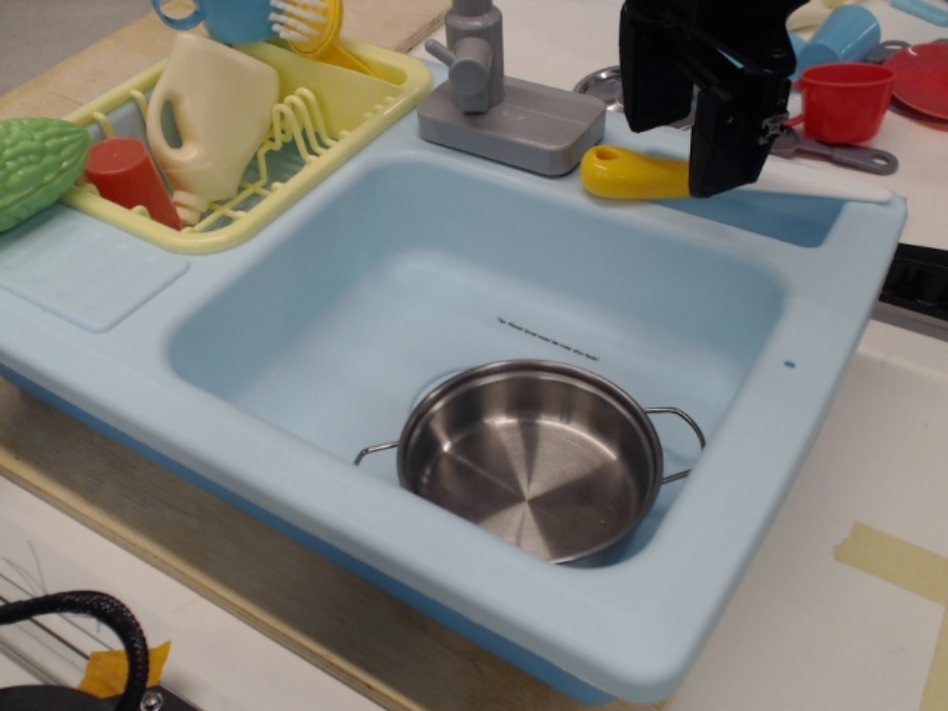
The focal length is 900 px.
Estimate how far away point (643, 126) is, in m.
0.382
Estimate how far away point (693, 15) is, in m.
0.307
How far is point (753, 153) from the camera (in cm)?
33.8
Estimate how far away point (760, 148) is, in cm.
33.3
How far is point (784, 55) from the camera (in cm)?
29.1
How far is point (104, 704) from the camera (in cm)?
26.3
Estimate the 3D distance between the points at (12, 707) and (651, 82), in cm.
31.5
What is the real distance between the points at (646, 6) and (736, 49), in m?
0.065
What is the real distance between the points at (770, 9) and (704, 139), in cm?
4.8
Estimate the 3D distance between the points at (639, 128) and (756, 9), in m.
0.079
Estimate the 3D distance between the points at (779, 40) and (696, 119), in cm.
3.8
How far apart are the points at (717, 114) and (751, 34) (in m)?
0.028
